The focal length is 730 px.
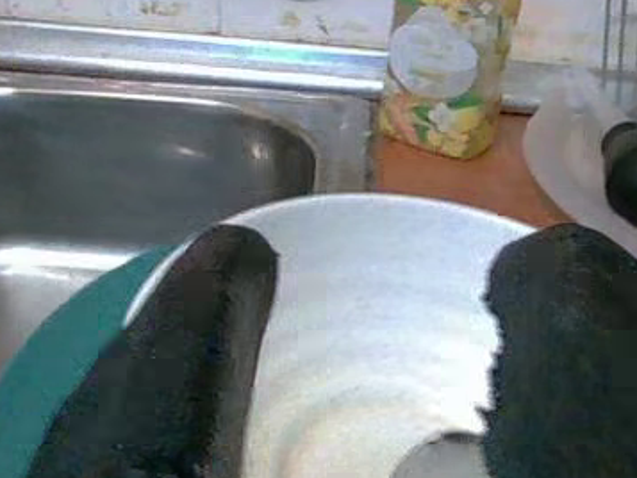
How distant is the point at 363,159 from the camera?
45.5 cm

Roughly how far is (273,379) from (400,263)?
0.193 feet

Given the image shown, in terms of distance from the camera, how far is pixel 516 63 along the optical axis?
1.858 ft

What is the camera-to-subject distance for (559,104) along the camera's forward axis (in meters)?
0.51

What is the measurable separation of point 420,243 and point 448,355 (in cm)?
4.0

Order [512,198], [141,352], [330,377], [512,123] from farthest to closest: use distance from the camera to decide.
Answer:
[512,123], [512,198], [330,377], [141,352]

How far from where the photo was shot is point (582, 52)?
556 millimetres

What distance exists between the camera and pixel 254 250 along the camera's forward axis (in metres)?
0.10

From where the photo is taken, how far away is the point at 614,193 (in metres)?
0.36

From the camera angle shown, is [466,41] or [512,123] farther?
[512,123]

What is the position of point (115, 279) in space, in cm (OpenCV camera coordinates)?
(-7.4, 1.4, 26.2)

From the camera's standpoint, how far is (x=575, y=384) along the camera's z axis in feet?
0.24

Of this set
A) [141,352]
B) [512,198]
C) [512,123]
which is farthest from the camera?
[512,123]

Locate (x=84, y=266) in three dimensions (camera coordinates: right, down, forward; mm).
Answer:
(-187, 21, 578)

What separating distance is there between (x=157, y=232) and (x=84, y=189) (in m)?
0.07

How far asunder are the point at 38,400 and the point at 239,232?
0.15m

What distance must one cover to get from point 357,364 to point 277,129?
280 mm

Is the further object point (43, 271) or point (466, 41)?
point (43, 271)

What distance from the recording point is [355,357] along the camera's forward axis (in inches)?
9.80

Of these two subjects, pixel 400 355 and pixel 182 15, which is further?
pixel 182 15

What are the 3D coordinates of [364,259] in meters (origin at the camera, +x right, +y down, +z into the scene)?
(0.016, 0.007, 0.251)

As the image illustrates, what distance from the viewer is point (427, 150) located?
48.0cm

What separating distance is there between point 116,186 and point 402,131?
0.23m
